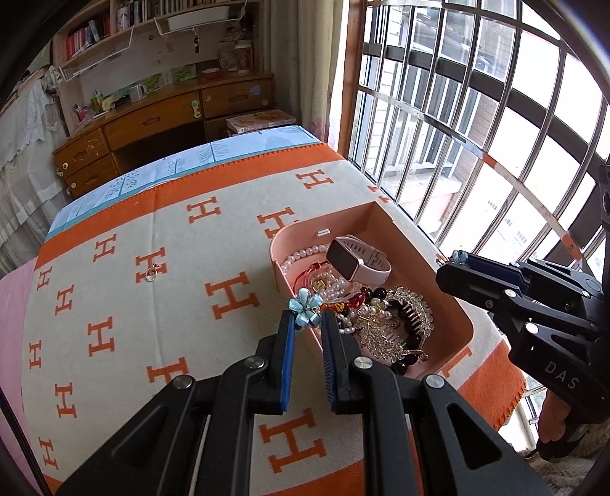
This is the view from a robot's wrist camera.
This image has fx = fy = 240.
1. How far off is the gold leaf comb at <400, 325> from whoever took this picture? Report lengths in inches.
about 7.8 in
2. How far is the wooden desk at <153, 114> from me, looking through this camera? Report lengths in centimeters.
about 73.5 cm
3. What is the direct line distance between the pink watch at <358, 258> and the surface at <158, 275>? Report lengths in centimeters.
about 22.0 cm
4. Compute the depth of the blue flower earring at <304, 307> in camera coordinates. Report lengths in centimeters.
about 12.6 cm
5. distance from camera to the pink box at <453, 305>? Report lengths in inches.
about 6.9 in
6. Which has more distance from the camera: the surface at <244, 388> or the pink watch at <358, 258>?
the pink watch at <358, 258>
